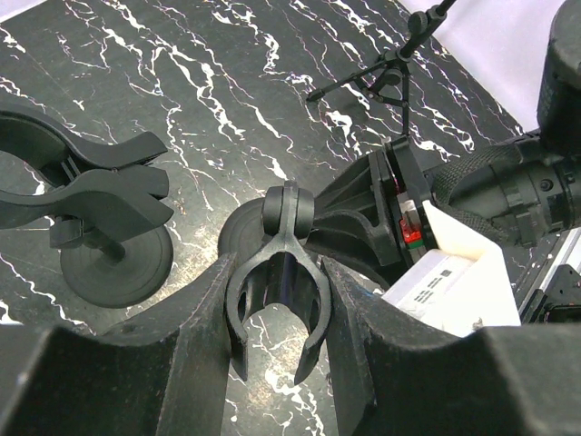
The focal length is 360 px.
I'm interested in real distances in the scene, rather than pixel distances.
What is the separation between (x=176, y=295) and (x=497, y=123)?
64.9cm

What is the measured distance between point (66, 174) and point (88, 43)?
0.347 metres

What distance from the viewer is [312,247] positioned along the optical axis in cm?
27.7

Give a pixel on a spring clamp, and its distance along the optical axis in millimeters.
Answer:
(86, 182), 157 millimeters

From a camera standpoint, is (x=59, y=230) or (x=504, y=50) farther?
(x=504, y=50)

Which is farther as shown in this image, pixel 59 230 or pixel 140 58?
pixel 140 58

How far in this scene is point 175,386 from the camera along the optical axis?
0.060m

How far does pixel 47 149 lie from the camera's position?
0.525 feet

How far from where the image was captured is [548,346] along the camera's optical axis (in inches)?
1.30

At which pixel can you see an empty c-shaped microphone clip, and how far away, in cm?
(272, 259), 12.4 cm

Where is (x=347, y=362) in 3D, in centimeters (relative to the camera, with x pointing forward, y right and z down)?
(8.4, 1.5, 3.4)

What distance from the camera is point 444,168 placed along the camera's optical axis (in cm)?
19.6

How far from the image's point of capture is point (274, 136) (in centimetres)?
46.8

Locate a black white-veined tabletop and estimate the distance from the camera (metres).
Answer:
[182,83], 0.452 metres

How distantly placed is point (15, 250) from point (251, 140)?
0.284 meters

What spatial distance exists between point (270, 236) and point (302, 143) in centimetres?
35.6

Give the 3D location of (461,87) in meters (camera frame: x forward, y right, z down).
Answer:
(0.584, 0.295, -0.221)

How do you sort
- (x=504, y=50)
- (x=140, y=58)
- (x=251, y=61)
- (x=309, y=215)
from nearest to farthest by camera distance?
(x=309, y=215), (x=140, y=58), (x=251, y=61), (x=504, y=50)

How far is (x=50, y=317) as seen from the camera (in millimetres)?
351

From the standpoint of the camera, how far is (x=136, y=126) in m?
0.422
